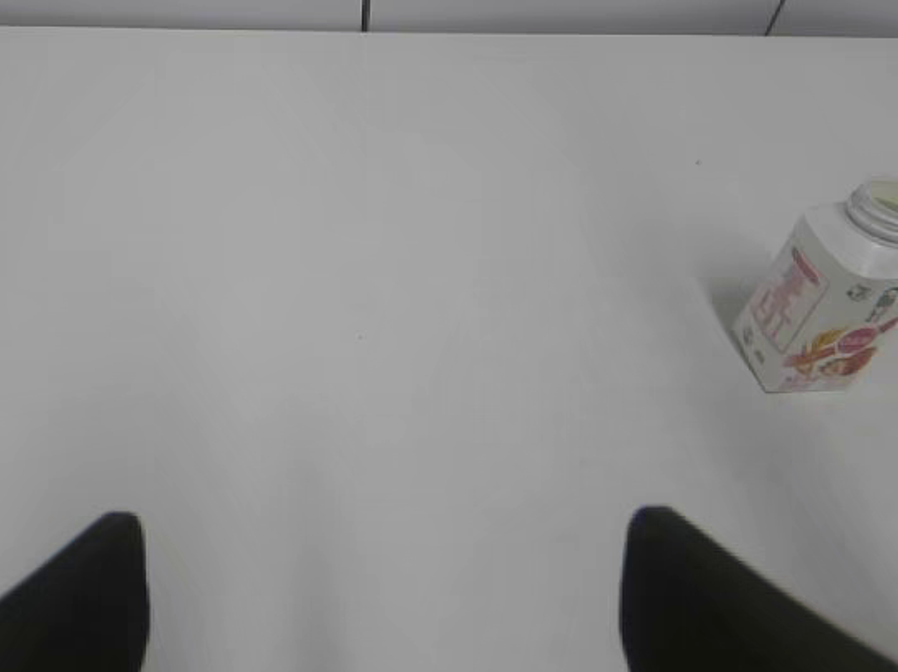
(1) How far is the bottle in front of your fingers, counting only the direction they point?
A: 0.383 m B: 0.248 m C: 0.910 m D: 0.590 m
Solution: B
(2) How far to the side of the end effector does the bottle lie?
A: 0.195 m to the right B: 0.195 m to the left
Solution: A
